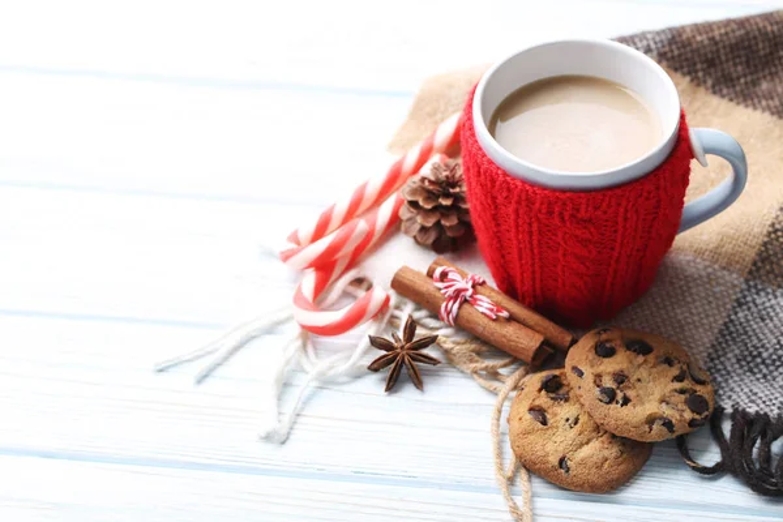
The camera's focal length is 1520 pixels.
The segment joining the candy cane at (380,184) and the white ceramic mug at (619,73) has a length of 13.0 cm.
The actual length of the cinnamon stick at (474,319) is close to 7.3 cm.
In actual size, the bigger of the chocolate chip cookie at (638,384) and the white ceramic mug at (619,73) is the white ceramic mug.
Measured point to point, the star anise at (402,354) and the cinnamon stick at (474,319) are 3.5 cm apart.
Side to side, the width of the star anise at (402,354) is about 3.1 cm.
